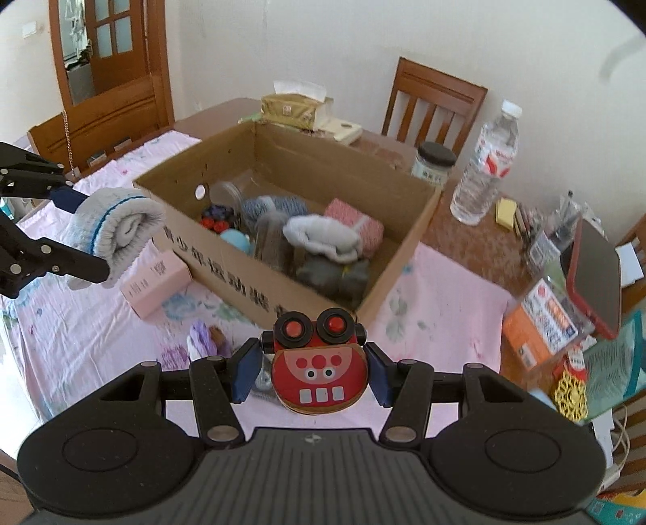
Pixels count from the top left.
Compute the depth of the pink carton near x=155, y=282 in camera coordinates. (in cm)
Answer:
29 centimeters
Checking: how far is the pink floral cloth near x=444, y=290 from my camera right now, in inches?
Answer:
14 inches
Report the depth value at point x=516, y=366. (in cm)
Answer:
29 centimeters
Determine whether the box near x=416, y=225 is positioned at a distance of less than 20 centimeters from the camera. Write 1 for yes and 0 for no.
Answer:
0
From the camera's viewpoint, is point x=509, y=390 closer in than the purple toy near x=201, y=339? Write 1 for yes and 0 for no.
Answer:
1
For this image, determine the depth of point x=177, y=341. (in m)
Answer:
0.29 meters
